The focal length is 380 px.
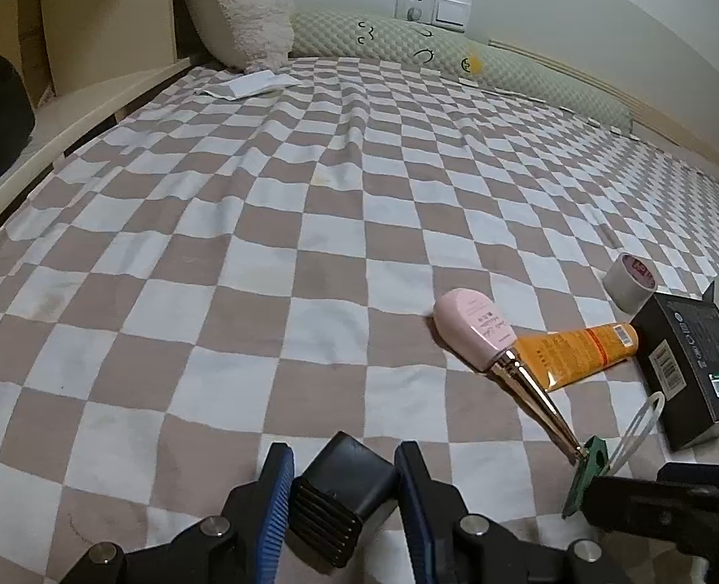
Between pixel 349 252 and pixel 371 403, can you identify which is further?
pixel 349 252

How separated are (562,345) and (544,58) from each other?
37.18 inches

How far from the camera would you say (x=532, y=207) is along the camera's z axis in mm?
326

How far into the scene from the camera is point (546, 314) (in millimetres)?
227

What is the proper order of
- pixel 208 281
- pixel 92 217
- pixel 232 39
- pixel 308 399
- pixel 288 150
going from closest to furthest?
pixel 308 399 → pixel 208 281 → pixel 92 217 → pixel 288 150 → pixel 232 39

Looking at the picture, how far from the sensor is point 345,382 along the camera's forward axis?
0.161 m

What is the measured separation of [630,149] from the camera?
2.226 ft

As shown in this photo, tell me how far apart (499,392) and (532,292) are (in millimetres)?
92

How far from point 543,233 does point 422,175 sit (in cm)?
11.4

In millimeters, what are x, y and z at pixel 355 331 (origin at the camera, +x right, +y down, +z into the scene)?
(-2, 19, 183)

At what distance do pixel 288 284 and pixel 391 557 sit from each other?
0.138 meters

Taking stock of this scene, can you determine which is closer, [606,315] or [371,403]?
[371,403]

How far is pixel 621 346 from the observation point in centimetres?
20.4

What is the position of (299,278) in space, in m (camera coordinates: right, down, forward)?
(-0.032, -0.007, 0.201)

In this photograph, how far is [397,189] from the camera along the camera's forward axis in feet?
0.957

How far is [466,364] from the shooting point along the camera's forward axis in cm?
18.3

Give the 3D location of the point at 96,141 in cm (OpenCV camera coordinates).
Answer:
(-24.9, -16.1, 28.7)

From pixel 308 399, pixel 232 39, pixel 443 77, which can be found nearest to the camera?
pixel 308 399

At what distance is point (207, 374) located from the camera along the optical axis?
0.148 meters

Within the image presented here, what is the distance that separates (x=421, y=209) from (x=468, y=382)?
14.6 centimetres

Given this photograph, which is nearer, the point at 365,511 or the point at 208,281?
the point at 365,511

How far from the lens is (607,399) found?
188 mm

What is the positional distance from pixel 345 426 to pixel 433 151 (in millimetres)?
314
